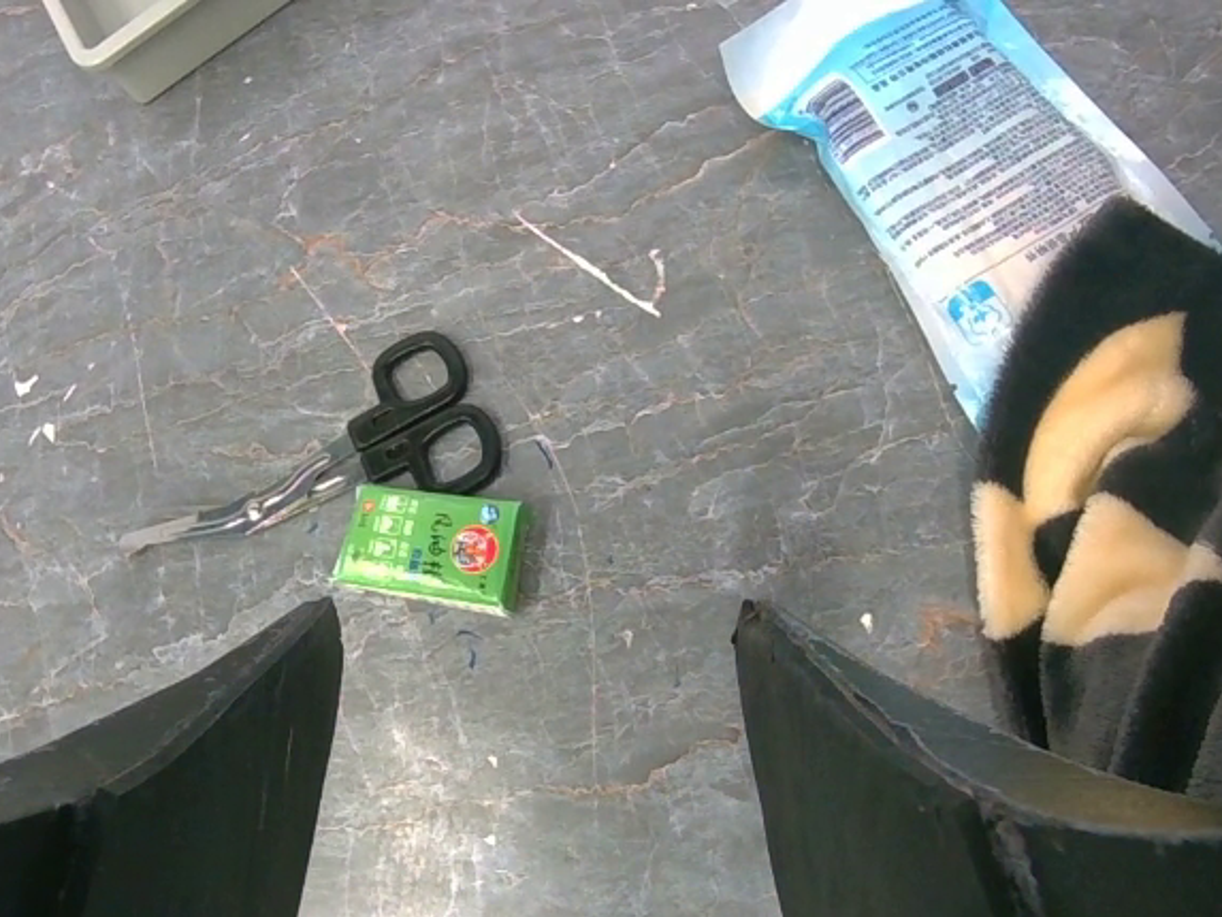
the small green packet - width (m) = 0.034
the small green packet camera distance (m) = 0.292
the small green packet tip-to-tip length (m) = 0.057
